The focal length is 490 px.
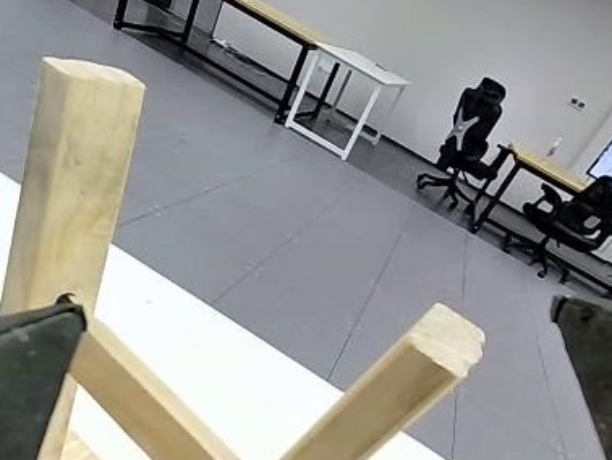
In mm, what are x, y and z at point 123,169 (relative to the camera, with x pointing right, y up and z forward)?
(-61, 20, 171)

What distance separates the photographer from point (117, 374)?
0.173m

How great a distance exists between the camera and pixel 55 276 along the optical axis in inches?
6.73

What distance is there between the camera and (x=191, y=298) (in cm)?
46.2

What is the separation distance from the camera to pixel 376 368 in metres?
0.102

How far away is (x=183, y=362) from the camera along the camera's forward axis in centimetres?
39.8

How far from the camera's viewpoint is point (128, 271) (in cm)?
46.5

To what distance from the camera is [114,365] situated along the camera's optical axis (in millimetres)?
174

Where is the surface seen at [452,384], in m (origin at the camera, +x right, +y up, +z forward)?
(0.028, -0.030, 0.091)

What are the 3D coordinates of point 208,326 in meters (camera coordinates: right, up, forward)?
(-0.088, -0.087, 0.441)

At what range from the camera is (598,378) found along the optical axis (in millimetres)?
77

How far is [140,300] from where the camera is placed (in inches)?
17.31
